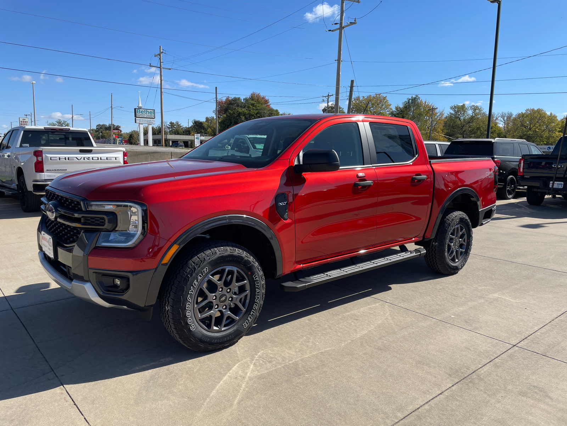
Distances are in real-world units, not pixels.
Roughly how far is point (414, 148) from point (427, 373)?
2.69 metres

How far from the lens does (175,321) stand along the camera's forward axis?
2.93 metres

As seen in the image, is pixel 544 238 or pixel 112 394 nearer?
pixel 112 394

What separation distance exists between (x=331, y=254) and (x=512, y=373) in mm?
1700

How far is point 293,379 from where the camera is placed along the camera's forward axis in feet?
9.43

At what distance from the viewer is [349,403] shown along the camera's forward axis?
103 inches

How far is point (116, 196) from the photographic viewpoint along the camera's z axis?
9.21ft

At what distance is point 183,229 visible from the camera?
9.48ft

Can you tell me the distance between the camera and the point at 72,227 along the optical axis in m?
3.08

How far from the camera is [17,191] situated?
31.5 ft

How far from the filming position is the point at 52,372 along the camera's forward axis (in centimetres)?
290

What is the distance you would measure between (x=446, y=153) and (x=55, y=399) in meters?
12.7

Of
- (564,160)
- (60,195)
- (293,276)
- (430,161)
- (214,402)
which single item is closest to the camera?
(214,402)

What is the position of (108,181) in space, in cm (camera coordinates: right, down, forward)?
(-129, -23, 302)

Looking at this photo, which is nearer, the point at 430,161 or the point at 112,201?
the point at 112,201

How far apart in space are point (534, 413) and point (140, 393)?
2.48 m

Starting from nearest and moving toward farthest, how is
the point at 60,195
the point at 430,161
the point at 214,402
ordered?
the point at 214,402
the point at 60,195
the point at 430,161

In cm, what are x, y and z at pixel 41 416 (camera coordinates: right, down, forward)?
(-143, 120, 243)

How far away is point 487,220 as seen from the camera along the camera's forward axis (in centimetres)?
583

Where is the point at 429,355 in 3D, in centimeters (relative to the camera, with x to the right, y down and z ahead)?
(115, 112, 323)

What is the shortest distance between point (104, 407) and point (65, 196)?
153 centimetres

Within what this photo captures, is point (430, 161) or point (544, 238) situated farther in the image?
point (544, 238)

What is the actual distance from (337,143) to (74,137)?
8812mm
